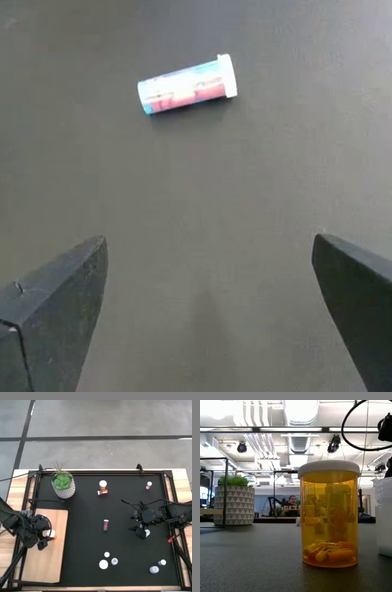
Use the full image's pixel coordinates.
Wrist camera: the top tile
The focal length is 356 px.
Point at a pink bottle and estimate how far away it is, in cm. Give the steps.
Position in the image: (187, 84)
Edge pixels: (138, 94), (234, 74)
Size in the image = √((234 − 138)² + (94 − 74)²) = 98 px
Actual size ≈ 6.3 cm
Depth = focal length × actual size / size in the image = 356 × 6.3 / 98 = 22.9 cm
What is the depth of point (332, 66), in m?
0.236
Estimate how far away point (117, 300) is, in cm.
20.3
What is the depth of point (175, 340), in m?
0.190
